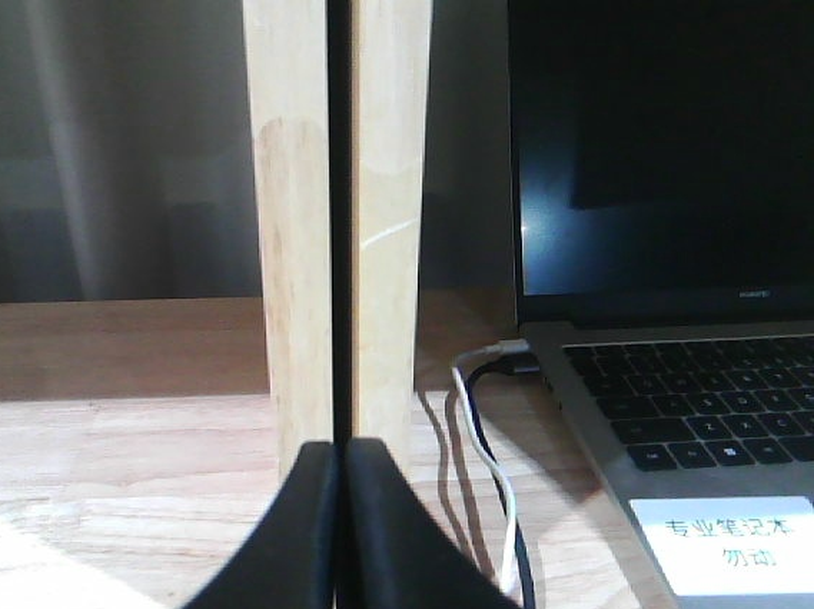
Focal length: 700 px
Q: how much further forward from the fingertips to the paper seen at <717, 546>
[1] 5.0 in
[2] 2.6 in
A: 1
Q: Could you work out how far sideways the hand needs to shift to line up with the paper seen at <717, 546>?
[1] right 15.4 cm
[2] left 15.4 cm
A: 1
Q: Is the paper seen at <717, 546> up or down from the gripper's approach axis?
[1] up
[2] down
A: 2
